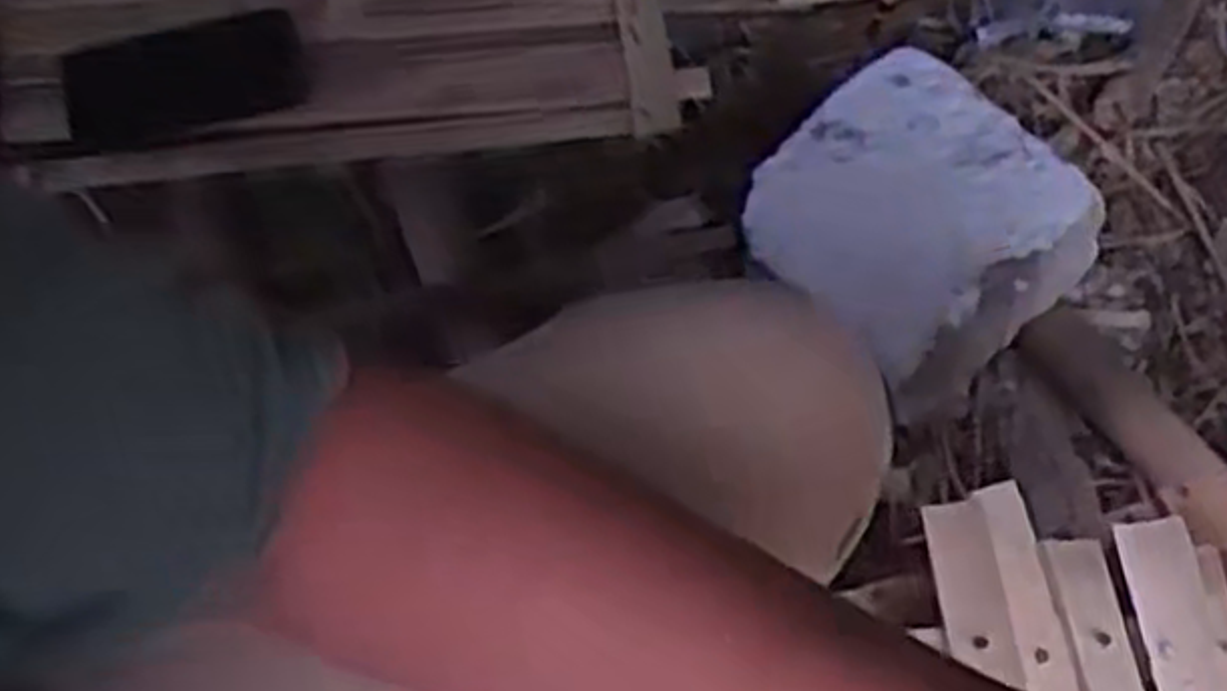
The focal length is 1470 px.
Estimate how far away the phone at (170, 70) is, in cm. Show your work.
Opposite edges: (65, 109), (306, 57)
Physical span parallel to the image plane ~ 15.7 cm
Span in pixels = sqrt((306 - 65)**2 + (109 - 57)**2) = 247 px
Distance from the camera = focal length * physical span / span in pixels = 1470 * 15.7 / 247 = 93.4 cm
